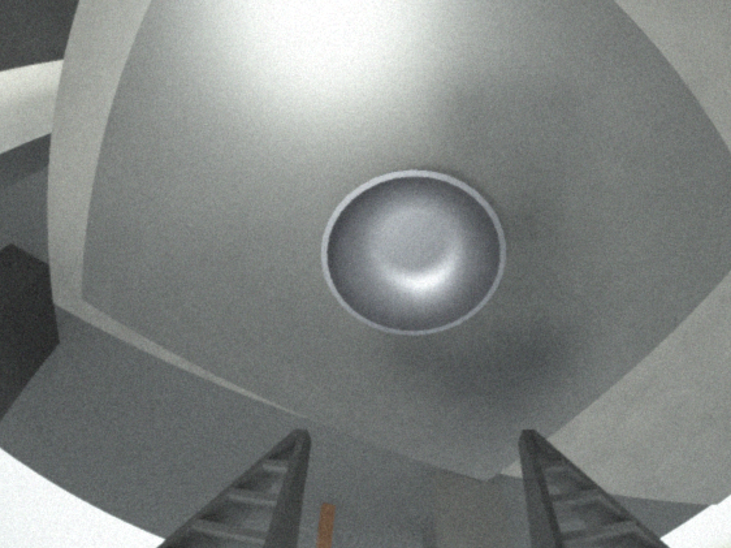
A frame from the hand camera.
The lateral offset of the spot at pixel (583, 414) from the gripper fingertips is 15.8 centimeters right.
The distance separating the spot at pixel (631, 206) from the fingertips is 20.2 centimeters.
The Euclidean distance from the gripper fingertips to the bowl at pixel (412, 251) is 13.8 centimeters.
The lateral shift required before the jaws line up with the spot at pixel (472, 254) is 3.3 centimeters right.
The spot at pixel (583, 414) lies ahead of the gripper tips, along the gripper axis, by 14.6 centimeters.
